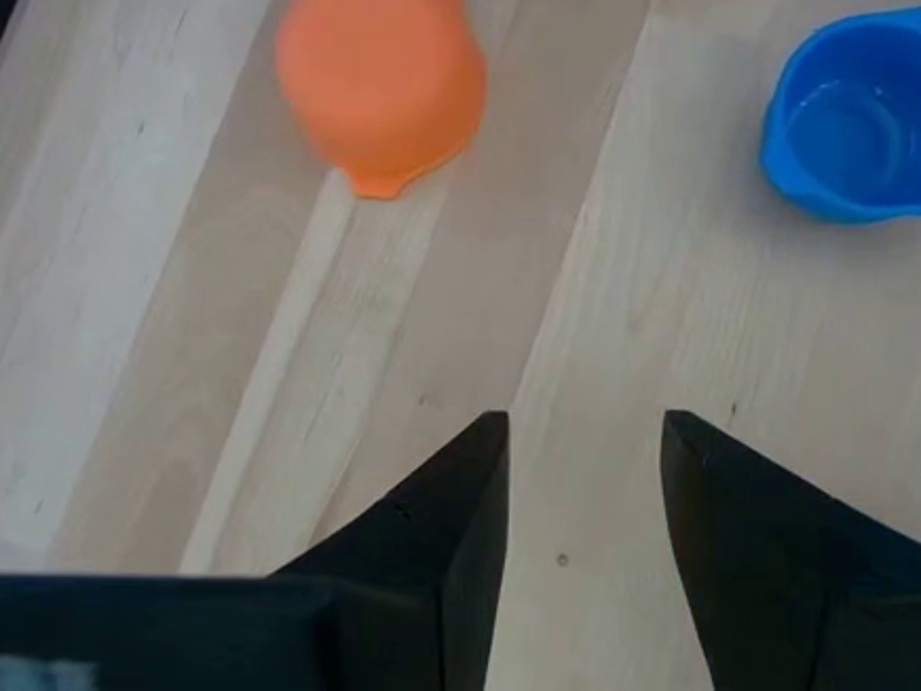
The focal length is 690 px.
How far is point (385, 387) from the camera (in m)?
0.266
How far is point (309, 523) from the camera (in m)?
0.259
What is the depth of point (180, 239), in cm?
27.7
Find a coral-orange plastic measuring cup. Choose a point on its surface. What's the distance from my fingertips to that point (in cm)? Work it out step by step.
Where the fingertips would meet: at (582, 436), depth ≈ 11.0 cm
Coral-orange plastic measuring cup: at (379, 64), depth ≈ 24.5 cm
Ahead = object depth - fingertip depth = 24.5 - 11.0 = 13.5 cm
Right of the fingertips ≈ -6.1 cm
Down from the fingertips ≈ -11.0 cm
Straight-line distance = √(ahead² + right² + down²) = √(13.5² + (-6.1)² + (-11.0)²) = 18.5 cm
